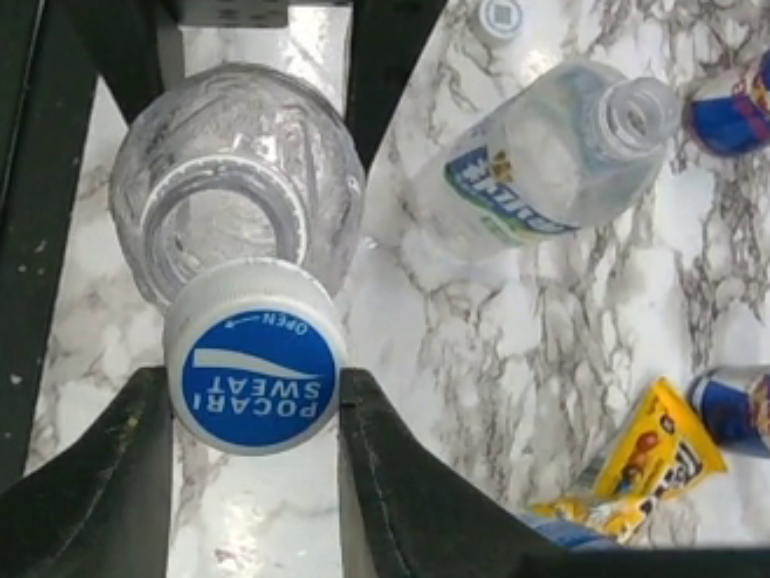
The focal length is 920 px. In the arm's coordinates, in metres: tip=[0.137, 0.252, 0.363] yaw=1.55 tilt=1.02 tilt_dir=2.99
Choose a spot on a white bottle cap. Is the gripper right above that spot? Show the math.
White bottle cap: pixel (256, 352)
Going straight down, the gripper lands at: (258, 390)
Error right in the image ≈ -0.002 m
Error up in the image ≈ 0.006 m
Image right, in the arm's axes = (cos(yaw), sin(yaw)) = (cos(1.55), sin(1.55)) = (0.021, 1.000)
Image up, in the arm's axes = (-sin(yaw), cos(yaw)) = (-1.000, 0.021)
Move = error right × image right + error up × image up = -0.002 × (0.021, 1.000) + 0.006 × (-1.000, 0.021) = (-0.006, -0.002) m
Target = tip + move = (0.137, 0.252) + (-0.006, -0.002) = (0.131, 0.250) m
Length of the move = √((-0.006)² + (-0.002)²) = 0.006 m
Lined up (within 0.02 m)? 0.006 < 0.02, so yes
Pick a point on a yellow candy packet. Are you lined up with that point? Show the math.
Yellow candy packet: pixel (661, 452)
Going straight down, the gripper lands at: (258, 390)
Error right in the image ≈ 0.279 m
Error up in the image ≈ -0.036 m
Image right, in the arm's axes = (cos(yaw), sin(yaw)) = (cos(1.55), sin(1.55)) = (0.021, 1.000)
Image up, in the arm's axes = (-sin(yaw), cos(yaw)) = (-1.000, 0.021)
Move = error right × image right + error up × image up = 0.279 × (0.021, 1.000) + (-0.036) × (-1.000, 0.021) = (0.042, 0.278) m
Target = tip + move = (0.137, 0.252) + (0.042, 0.278) = (0.179, 0.530) m
Length of the move = √(0.042² + 0.278²) = 0.281 m
Lined up (within 0.02 m)? 0.281 ≥ 0.02, so no
